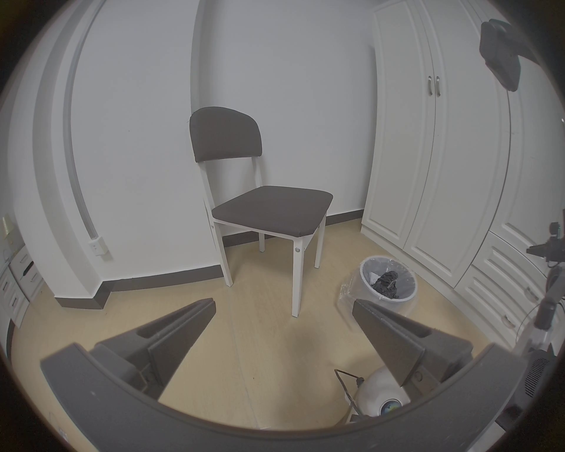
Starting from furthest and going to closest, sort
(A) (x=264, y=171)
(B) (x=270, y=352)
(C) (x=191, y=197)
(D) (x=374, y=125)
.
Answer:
(D) (x=374, y=125) > (A) (x=264, y=171) > (C) (x=191, y=197) > (B) (x=270, y=352)

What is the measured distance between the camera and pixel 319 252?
80.5 cm

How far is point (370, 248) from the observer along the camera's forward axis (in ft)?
3.283

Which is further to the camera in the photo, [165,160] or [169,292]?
[169,292]

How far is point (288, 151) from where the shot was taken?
35.56 inches

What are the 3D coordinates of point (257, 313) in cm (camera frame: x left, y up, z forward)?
(10.9, -38.3, 61.0)

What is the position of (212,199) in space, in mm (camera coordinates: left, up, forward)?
(260, 101, 528)

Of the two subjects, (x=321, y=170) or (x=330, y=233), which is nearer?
(x=321, y=170)

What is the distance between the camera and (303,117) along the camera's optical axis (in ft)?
2.709

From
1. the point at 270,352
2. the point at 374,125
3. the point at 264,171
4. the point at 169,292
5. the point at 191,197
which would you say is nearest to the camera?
the point at 270,352

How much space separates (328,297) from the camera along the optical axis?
0.676 metres

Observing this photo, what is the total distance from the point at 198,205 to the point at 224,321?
513mm

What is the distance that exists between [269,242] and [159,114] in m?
0.961

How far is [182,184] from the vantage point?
0.535 meters

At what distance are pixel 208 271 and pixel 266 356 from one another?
1.656ft

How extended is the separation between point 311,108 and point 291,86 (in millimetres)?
188

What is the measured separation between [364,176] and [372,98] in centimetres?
68.0

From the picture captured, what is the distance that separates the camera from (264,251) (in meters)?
1.004

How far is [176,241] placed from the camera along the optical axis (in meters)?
0.624

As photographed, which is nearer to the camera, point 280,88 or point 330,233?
point 280,88

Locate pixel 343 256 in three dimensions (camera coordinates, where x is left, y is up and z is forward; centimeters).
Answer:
(-39.6, -19.5, 93.3)

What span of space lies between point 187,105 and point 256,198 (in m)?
0.454

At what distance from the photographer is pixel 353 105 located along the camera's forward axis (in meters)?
0.875
